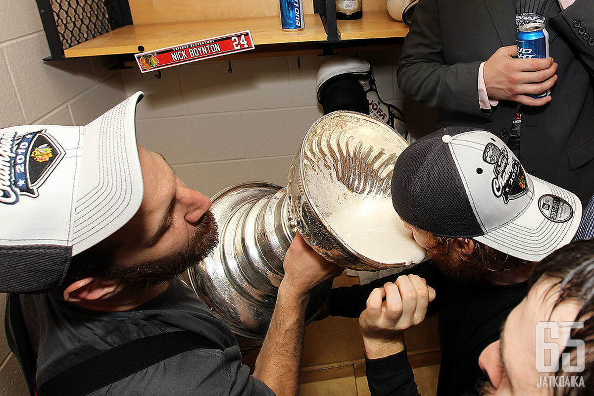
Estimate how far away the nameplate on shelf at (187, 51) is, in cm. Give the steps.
Opposite edges: (137, 64), (252, 39)
Actual size ≈ 37.5 cm
Size in pixels = √((252 − 137)² + (64 − 39)²) = 118 px
Focal length ≈ 420 px
Distance from the camera = focal length × actual size ÷ size in pixels = 420 × 37.5 ÷ 118 = 133.5 cm
